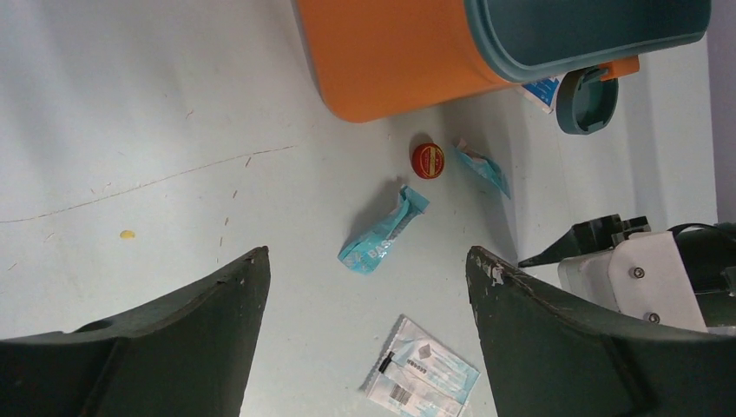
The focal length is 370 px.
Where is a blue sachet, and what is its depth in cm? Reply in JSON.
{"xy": [361, 255], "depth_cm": 24.5}
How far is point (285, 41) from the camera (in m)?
0.219
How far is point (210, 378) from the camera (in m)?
0.094
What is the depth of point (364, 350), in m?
0.254
